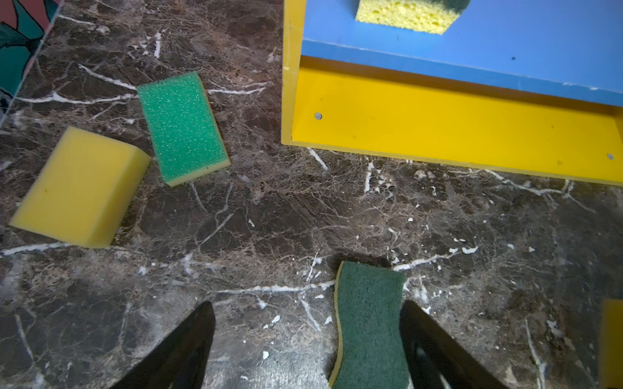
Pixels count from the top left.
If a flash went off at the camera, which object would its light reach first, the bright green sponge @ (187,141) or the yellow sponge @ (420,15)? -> the yellow sponge
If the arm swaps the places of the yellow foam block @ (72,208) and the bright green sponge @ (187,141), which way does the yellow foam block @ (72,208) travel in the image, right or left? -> right
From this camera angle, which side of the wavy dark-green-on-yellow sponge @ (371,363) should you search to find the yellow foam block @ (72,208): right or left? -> left
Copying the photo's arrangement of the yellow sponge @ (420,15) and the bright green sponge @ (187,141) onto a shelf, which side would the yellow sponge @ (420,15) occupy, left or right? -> right
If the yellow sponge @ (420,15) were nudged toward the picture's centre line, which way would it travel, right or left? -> left
